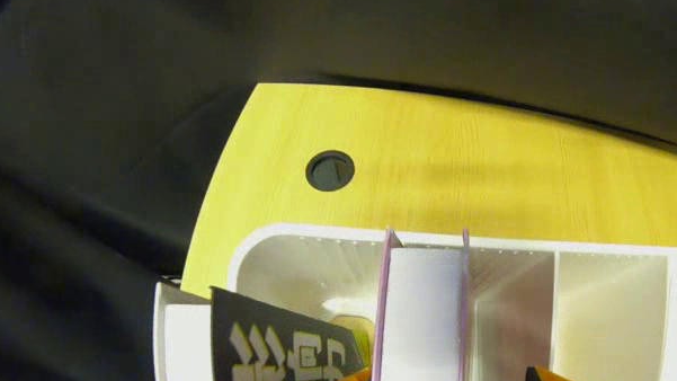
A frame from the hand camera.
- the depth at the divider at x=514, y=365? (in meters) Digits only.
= 0.181
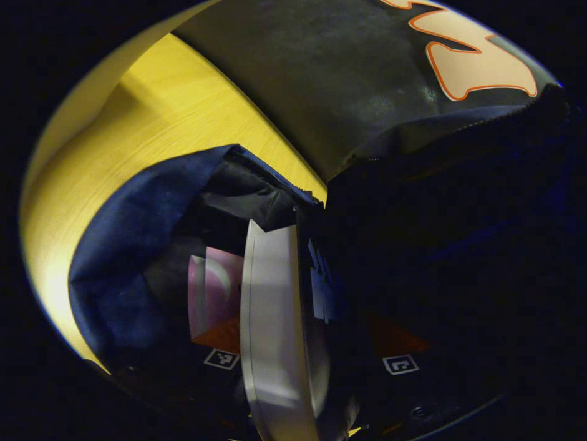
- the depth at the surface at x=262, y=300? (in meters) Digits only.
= 0.077
